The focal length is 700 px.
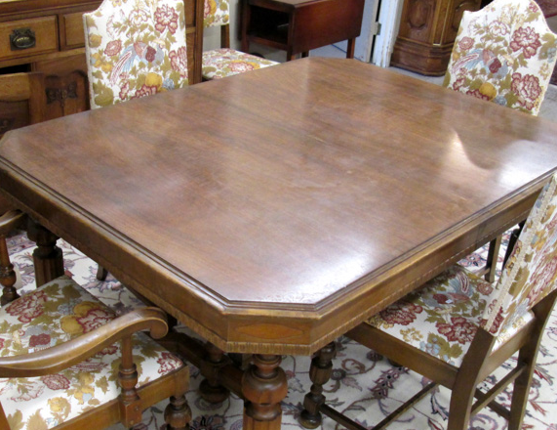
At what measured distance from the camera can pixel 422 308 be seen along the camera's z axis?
1.80 m

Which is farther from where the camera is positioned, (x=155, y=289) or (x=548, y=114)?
(x=548, y=114)

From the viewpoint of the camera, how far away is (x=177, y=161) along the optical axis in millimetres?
1767

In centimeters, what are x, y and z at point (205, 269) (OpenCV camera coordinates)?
(-14, 10, 135)

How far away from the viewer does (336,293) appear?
4.35 feet

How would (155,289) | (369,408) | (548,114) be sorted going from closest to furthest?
(155,289) → (369,408) → (548,114)

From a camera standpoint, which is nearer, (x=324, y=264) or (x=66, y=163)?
(x=324, y=264)

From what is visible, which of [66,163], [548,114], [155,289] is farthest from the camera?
[548,114]

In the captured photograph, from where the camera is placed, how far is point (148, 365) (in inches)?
60.1

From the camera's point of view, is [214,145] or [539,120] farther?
[539,120]

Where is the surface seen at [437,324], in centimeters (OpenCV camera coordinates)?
(39, 27, 175)

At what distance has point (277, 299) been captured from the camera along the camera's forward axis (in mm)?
1287

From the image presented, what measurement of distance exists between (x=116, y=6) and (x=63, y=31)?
0.56 m

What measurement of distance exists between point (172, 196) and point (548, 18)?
5638 millimetres

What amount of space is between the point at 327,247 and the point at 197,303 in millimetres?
308

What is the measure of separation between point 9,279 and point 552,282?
1295mm

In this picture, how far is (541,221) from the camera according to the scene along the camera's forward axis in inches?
55.0

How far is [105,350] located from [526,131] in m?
1.35

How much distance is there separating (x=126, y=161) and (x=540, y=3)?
19.9 ft

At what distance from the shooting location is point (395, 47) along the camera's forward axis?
5.14 metres

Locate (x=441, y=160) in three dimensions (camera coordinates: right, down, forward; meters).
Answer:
(0.42, -0.14, 1.88)

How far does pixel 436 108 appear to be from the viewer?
7.34ft

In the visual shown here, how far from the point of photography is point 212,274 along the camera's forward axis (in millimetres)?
1338
